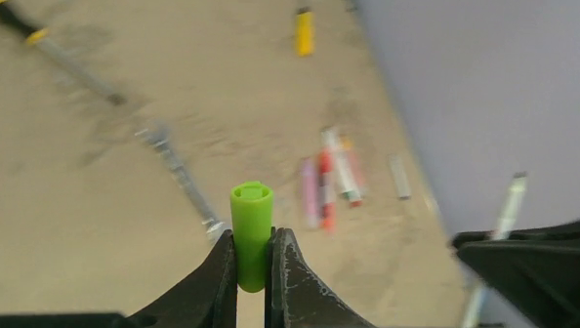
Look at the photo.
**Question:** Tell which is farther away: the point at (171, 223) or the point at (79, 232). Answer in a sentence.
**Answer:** Seen from the camera, of the point at (171, 223) and the point at (79, 232) the further one is the point at (171, 223).

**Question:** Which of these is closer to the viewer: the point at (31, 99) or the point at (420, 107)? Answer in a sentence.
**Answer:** The point at (31, 99) and the point at (420, 107) differ in depth, and the closer of them is the point at (31, 99).

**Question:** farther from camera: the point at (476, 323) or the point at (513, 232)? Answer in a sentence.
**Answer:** As for the point at (476, 323) and the point at (513, 232), the farther away is the point at (476, 323).

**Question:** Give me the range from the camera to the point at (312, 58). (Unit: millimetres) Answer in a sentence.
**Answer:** The distance between the camera and the point at (312, 58) comes out to 702 millimetres.

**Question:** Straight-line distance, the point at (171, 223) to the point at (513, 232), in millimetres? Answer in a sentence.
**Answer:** A string stretched from the point at (171, 223) to the point at (513, 232) would measure 317 millimetres.

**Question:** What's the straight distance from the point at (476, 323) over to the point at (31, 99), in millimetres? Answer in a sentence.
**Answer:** Measured in 3D, the distance from the point at (476, 323) to the point at (31, 99) is 788 millimetres.

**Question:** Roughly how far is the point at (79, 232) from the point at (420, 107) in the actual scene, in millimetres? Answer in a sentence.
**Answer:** The segment joining the point at (79, 232) and the point at (420, 107) has a length of 656 millimetres.

